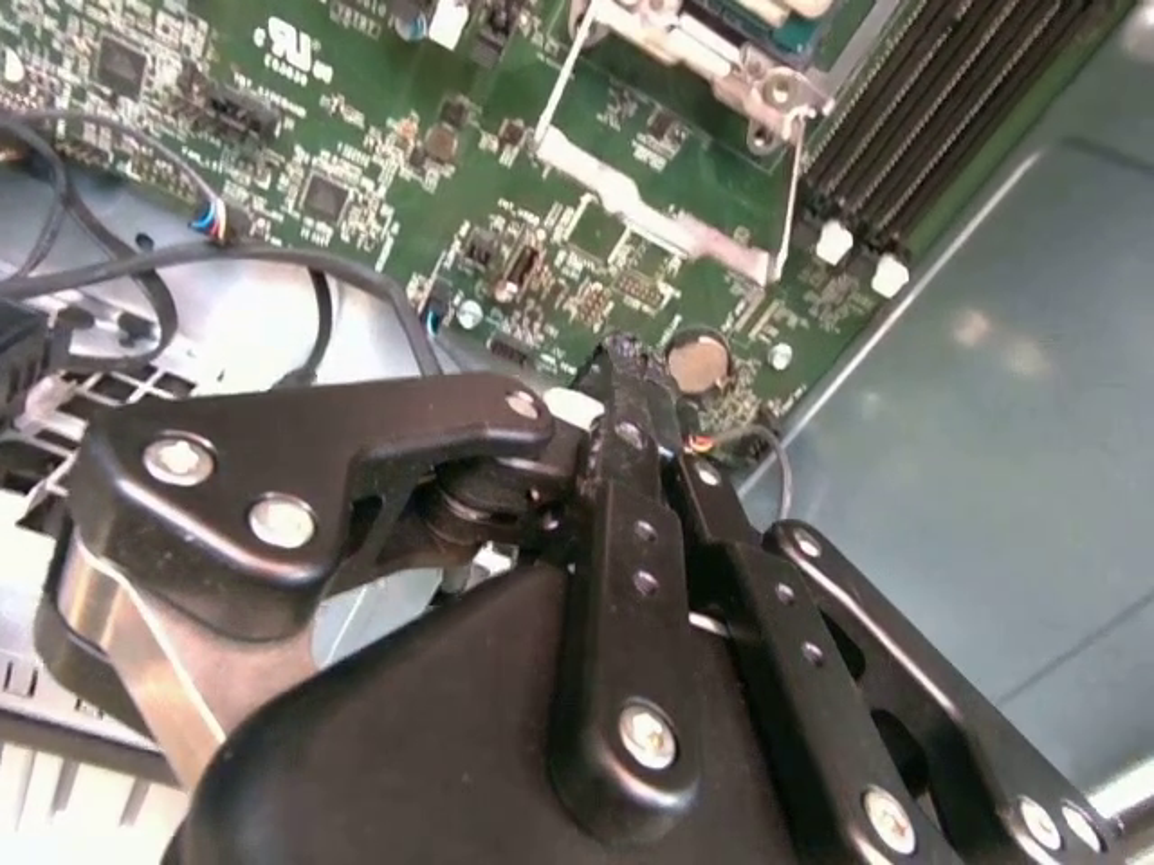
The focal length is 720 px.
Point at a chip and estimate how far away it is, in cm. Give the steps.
Location: (121, 67)
Edge pixels: (95, 61), (144, 73)
Size in the image = √((144 - 95)² + (73 - 61)²) = 50 px
Physical size ≈ 1.2 cm
Depth = focal length × physical size / size in the image = 720 × 1.2 / 50 = 17.3 cm
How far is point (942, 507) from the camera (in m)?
0.17
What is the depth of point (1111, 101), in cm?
17.5
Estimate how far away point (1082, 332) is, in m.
0.16
